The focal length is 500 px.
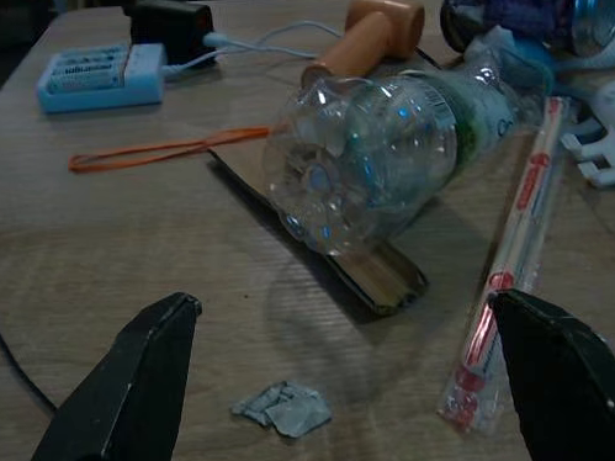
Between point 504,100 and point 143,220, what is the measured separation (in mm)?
192

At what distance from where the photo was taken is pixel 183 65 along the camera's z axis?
398 mm

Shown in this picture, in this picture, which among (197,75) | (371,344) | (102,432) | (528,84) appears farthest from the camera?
(197,75)

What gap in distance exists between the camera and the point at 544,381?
0.084 meters

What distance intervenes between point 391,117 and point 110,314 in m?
0.147

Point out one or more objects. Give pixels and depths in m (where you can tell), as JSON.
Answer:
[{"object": "small grey crumpled scrap", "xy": [281, 407], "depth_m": 0.184}, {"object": "wrapped straw", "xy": [515, 244], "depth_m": 0.242}, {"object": "clear plastic bottle", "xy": [376, 152]}]

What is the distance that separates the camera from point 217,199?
0.933 feet

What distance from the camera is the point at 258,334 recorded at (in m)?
0.210

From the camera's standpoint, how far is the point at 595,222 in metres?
0.255

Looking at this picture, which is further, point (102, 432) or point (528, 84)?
point (528, 84)

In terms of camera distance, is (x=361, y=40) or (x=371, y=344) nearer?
(x=371, y=344)

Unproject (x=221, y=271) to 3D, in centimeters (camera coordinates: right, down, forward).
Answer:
(-4.1, 2.0, 24.0)

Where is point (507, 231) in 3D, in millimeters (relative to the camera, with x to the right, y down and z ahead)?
(99, 0, 248)

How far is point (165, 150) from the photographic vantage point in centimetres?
32.6

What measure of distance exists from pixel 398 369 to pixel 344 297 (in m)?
0.042

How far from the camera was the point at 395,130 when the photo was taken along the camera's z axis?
0.200 meters

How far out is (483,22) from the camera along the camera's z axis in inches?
13.97

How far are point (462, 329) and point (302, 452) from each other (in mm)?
84
